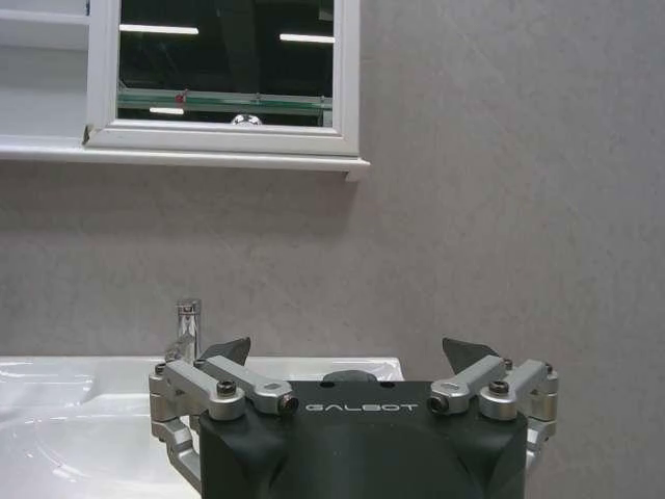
Could you check if pixel (220, 52) is closer to the camera than 2 meters?
A. Yes B. No
-> A.
Guess how far pixel (367, 253) is from the lens.
A. 1.760 meters B. 3.698 meters C. 0.399 meters D. 0.838 meters
-> D.
Taking 0.29 meters as the threshold, is pixel (41, 451) beyond it from the camera?
A. No B. Yes
-> B.
Please give distance of pixel (293, 154) from pixel (41, 451).
A. 0.315 meters B. 0.628 meters
-> B.
How far off is pixel (293, 154) from whoever took this picture?
A. 1.018 meters B. 1.434 meters C. 0.513 meters D. 0.723 meters
-> D.
